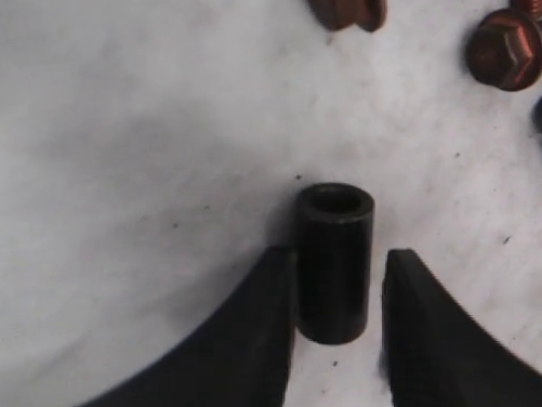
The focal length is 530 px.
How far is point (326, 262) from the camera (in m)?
0.114
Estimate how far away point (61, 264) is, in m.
0.097
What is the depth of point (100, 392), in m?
0.111
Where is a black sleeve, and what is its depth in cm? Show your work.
Location: (333, 233)
Edge pixels: (334, 183), (334, 344)
Apparent span = 344 − 183 = 161 px
Physical span ≈ 3.7 cm
Distance from the camera = focal length × physical span ÷ apparent span = 530 × 3.7 ÷ 161 = 12.2 cm
